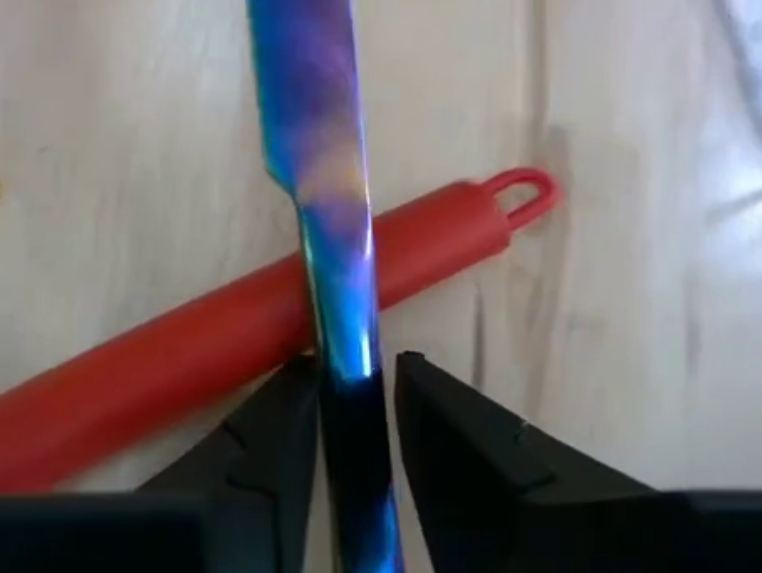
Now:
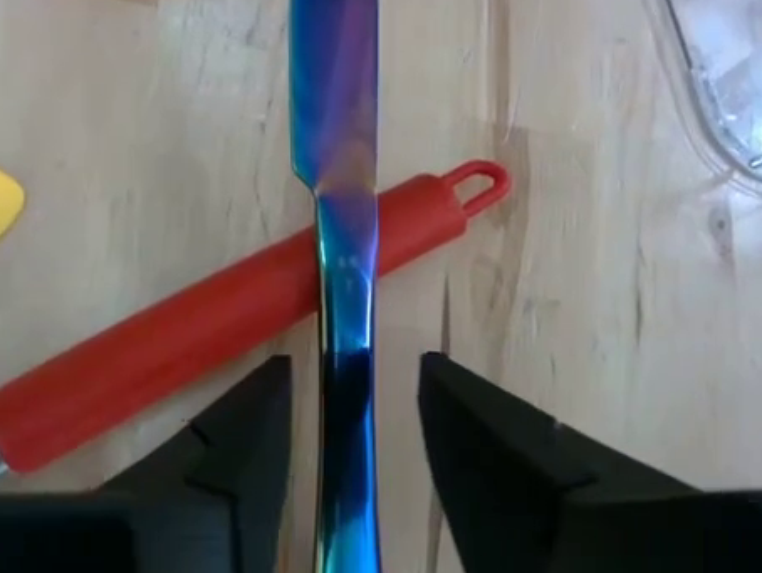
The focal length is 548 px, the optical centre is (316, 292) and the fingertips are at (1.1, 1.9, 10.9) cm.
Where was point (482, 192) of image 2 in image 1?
[528, 202]
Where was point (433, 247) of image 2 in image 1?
[474, 262]
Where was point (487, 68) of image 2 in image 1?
[522, 61]
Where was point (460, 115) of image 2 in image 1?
[493, 111]
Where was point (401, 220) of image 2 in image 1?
[436, 232]
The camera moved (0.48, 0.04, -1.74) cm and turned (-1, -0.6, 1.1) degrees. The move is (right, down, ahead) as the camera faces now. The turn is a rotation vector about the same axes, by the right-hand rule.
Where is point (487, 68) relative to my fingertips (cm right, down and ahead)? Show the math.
Match in image 1: (522, 61)
Lens distortion: small
Without the rotation = (522, 61) rotated by (1, 0.6, -1.1) degrees = (526, 45)
Shift in x = 526 − 487 = 39 px
Pixels from centre = 526 − 316 = 210 px
Depth = (focal length × move right − pixels from centre × move ahead) / shift = (548 × 0.48 − 210 × (-1.74)) / 39 = (263.04 − (-365.4)) / 39 = 628.44 / 39 = 16.1 cm
Right of the camera = (x − centre x) × depth / focal length = (487 − 316) × 16.1 / 548 = 5.0 cm
Down from the camera = (y − centre y) × depth / focal length = (68 − 292) × 16.1 / 548 = -6.6 cm
Offset = (right, down, depth) − fingertips = (5.0, -6.6, 16.1) − (1.1, 1.9, 10.9) = (3.9, -8.5, 5.2) cm
Is that point where the fingertips would close? no
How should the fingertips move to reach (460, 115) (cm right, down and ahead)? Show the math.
Match in image 1: (493, 111)
Lens distortion: small
Without the rotation = (493, 111) rotated by (1, 0.6, -1.1) degrees = (497, 96)
Shift in x = 497 − 460 = 37 px
Pixels from centre = 497 − 316 = 181 px
Depth = (focal length × move right − pixels from centre × move ahead) / shift = (548 × 0.48 − 181 × (-1.74)) / 37 = (263.04 − (-314.94)) / 37 = 577.98 / 37 = 15.6 cm
Right of the camera = (x − centre x) × depth / focal length = (460 − 316) × 15.6 / 548 = 4.1 cm
Down from the camera = (y − centre y) × depth / focal length = (115 − 292) × 15.6 / 548 = -5.0 cm
Offset = (right, down, depth) − fingertips = (4.1, -5.0, 15.6) − (1.1, 1.9, 10.9) = (3.0, -6.9, 4.7) cm
Is that point where the fingertips would close? no
